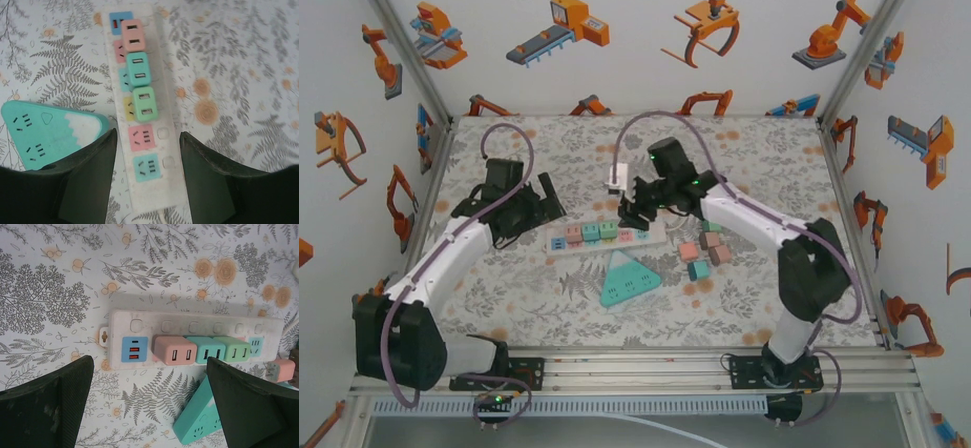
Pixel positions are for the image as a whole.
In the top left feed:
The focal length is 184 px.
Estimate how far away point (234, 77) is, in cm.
31.7
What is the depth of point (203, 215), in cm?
8.4
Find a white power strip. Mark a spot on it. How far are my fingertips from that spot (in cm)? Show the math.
Where the fingertips would meet: pixel (148, 135), depth ≈ 14.9 cm
White power strip: pixel (169, 186), depth ≈ 25.4 cm
Forward = object depth − fingertip depth = 25.4 − 14.9 = 10.5 cm
Right of the fingertips ≈ 2.9 cm
Down from the fingertips ≈ 8.6 cm
Total distance = √(forward² + right² + down²) = √(10.5² + 2.9² + 8.6²) = 13.9 cm
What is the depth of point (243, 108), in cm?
31.4
